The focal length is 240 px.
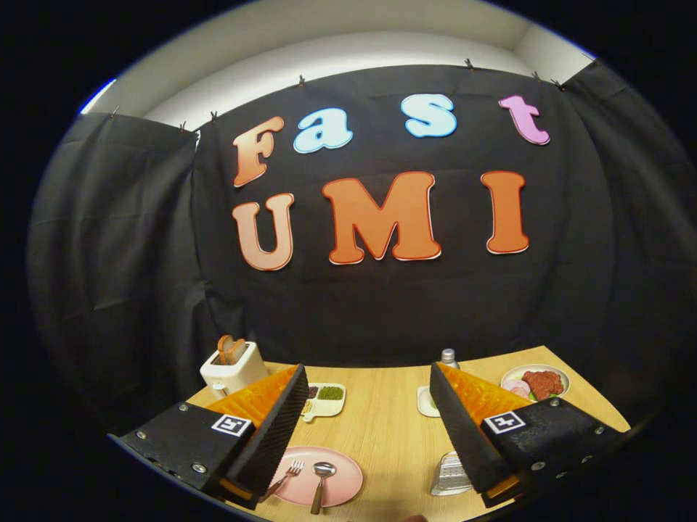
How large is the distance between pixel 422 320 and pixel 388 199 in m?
0.459

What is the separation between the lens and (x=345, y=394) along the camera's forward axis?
55.9cm

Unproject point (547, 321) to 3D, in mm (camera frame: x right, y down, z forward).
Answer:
(695, 240, 595)

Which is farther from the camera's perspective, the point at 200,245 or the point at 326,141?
the point at 200,245

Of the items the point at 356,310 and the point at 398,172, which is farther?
the point at 356,310

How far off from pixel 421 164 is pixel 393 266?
0.384 m

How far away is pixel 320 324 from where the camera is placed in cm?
84.0

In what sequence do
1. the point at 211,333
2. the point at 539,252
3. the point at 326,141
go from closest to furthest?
1. the point at 539,252
2. the point at 326,141
3. the point at 211,333

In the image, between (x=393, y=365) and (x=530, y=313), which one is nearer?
(x=530, y=313)

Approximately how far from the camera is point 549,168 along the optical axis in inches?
20.50

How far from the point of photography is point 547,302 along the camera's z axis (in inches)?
23.28

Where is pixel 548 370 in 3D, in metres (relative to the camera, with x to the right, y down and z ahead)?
(0.532, 0.335, 0.399)

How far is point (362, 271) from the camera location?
76.2 centimetres

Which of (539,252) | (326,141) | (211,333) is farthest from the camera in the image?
(211,333)

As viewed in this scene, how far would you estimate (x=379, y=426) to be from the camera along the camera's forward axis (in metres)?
0.408

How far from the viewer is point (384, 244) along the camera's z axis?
727 mm

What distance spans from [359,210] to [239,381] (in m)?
0.658

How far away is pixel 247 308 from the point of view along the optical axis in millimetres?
952

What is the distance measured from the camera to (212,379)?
44.3 centimetres

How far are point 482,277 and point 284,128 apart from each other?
975 millimetres

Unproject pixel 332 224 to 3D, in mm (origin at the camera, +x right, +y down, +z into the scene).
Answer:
(-52, -138, 773)

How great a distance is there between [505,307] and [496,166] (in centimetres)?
52.4

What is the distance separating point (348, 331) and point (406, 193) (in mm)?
564
